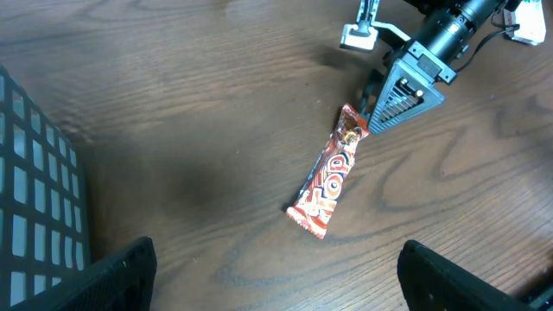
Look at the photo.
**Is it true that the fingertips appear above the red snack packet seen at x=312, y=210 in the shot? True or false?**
False.

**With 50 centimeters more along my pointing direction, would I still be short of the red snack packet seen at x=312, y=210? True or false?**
False.

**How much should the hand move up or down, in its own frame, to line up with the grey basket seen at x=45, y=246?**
Down: 76 millimeters.

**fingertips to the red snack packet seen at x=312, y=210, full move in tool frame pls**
Right: 41 millimeters, then down: 137 millimeters, then forward: 206 millimeters.

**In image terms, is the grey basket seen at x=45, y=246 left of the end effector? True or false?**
True.

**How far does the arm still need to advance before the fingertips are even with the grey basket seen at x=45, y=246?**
81 millimeters.

